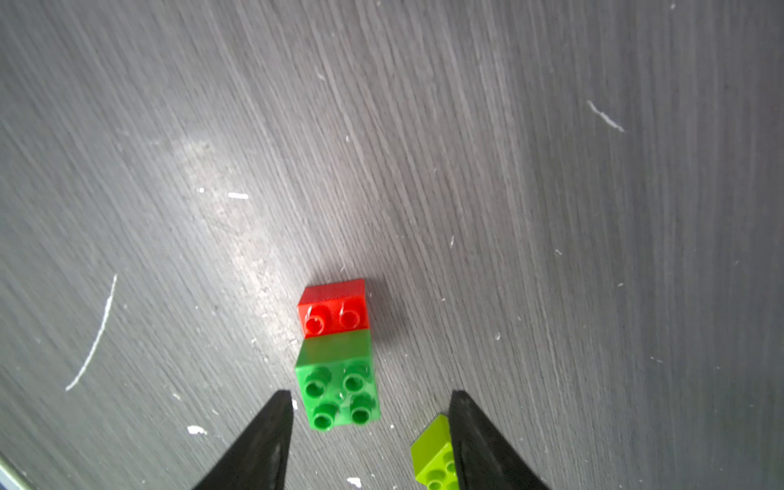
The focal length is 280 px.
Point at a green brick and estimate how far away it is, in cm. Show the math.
Pixel: (336, 375)
Edges: (300, 386), (374, 375)
Apparent span = √((374 − 300)² + (386 − 375)²) = 75 px
Actual span ≈ 2.9 cm
Distance from the camera = focal length × actual span / apparent span = 280 × 2.9 / 75 = 10.8 cm
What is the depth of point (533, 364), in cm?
16.2
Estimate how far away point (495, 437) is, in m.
0.069
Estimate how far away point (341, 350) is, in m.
0.116
